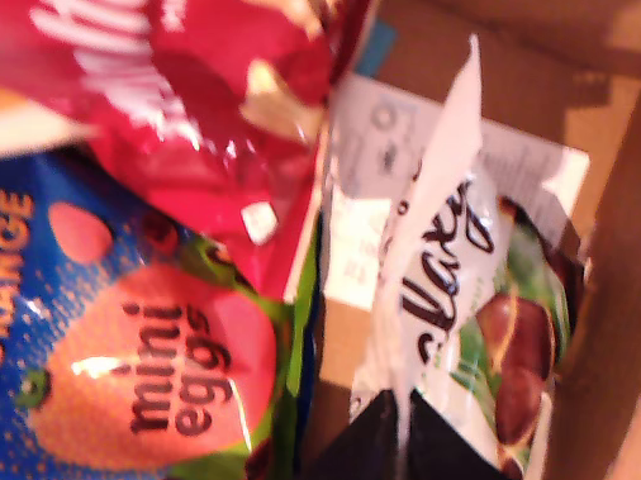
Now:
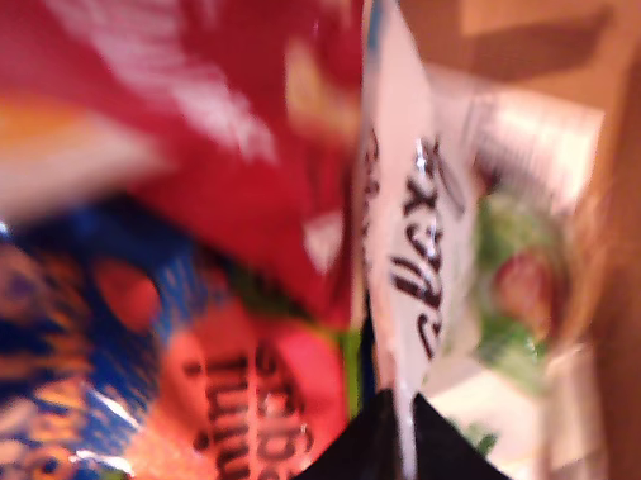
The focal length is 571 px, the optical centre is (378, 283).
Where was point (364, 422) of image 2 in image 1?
on the gripper
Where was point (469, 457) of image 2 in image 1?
on the gripper
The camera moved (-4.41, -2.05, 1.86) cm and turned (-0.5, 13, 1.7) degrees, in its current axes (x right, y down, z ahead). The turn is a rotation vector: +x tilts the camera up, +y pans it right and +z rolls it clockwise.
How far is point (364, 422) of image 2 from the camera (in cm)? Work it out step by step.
In image 1: it moves with the camera, so can't triangulate
Estimated depth ~ 11.3 cm
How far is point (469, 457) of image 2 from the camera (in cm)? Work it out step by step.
In image 1: it moves with the camera, so can't triangulate
Estimated depth ~ 9.7 cm
